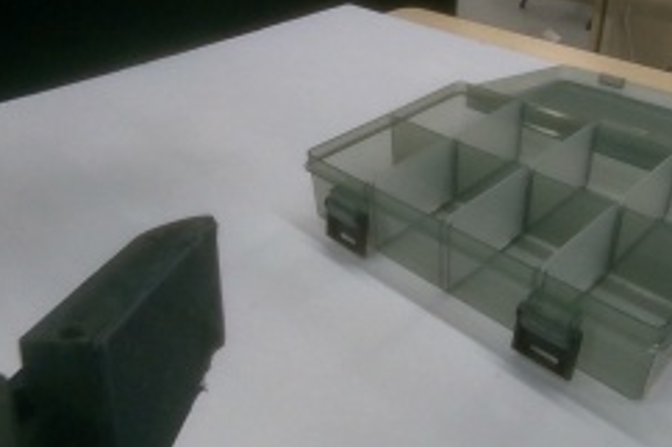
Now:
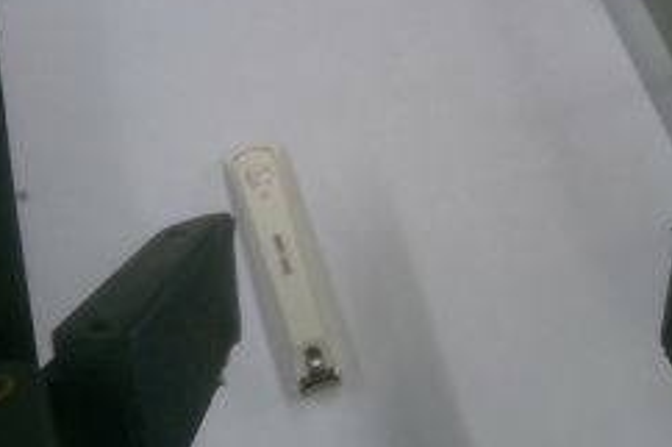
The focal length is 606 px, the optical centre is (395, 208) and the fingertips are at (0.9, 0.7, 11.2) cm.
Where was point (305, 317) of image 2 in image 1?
out of view
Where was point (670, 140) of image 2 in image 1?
[459, 331]
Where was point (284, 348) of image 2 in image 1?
out of view
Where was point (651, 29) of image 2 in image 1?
[411, 275]
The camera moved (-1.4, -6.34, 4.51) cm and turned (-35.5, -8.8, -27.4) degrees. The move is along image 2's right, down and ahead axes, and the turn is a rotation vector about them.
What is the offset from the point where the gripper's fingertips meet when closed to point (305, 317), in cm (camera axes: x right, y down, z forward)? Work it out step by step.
Match in image 1: out of view, so can't triangulate
Depth by eye ≈ 15.3 cm
Right of the camera = (x - centre x) * depth / focal length = (305 - 395) * 15.3 / 606 = -2.3 cm
Down from the camera = (y - centre y) * depth / focal length = (317 - 208) * 15.3 / 606 = 2.8 cm
Offset = (right, down, depth) - fingertips = (-2.3, 2.8, 15.3) - (0.9, 0.7, 11.2) = (-3.2, 2.1, 4.1) cm
Between the fingers? no
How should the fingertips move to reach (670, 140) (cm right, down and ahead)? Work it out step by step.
Match in image 1: (459, 331)
Lens distortion: small
Without the rotation = (459, 331) rotated by (35.5, 8.8, 27.4) degrees = (587, -6)
Shift in y = -6 - 140 = -146 px
Pixels from centre = -6 - 208 = -214 px
Depth = (focal length * move down - pixels from centre * move ahead) / shift = (606 * (-6.34) - (-214) * 4.51) / (-146) = (-3842.04 - (-965.14)) / (-146) = -2876.9 / (-146) = 19.7 cm
Right of the camera = (x - centre x) * depth / focal length = (670 - 395) * 19.7 / 606 = 8.9 cm
Down from the camera = (y - centre y) * depth / focal length = (140 - 208) * 19.7 / 606 = -2.2 cm
Offset = (right, down, depth) - fingertips = (8.9, -2.2, 19.7) - (0.9, 0.7, 11.2) = (8.0, -2.9, 8.5) cm
Between the fingers? no
